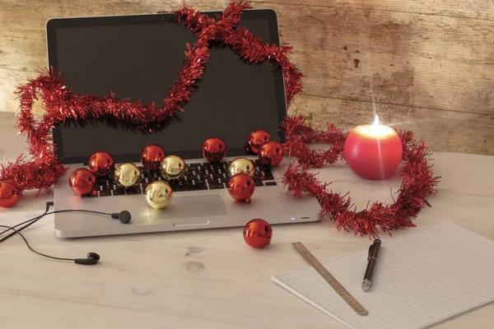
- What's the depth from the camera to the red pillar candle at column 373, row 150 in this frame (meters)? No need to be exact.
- The camera is 1.49 m from the red pillar candle at column 373, row 150.
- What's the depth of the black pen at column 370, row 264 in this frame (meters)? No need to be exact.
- The camera is 1.25 m from the black pen at column 370, row 264.
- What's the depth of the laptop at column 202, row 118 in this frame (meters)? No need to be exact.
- The camera is 1.58 m from the laptop at column 202, row 118.
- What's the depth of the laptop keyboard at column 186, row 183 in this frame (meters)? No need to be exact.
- The camera is 1.46 m from the laptop keyboard at column 186, row 183.
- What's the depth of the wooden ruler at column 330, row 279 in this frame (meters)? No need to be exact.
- The camera is 1.23 m from the wooden ruler at column 330, row 279.
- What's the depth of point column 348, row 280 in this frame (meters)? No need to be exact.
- The camera is 1.23 m from point column 348, row 280.
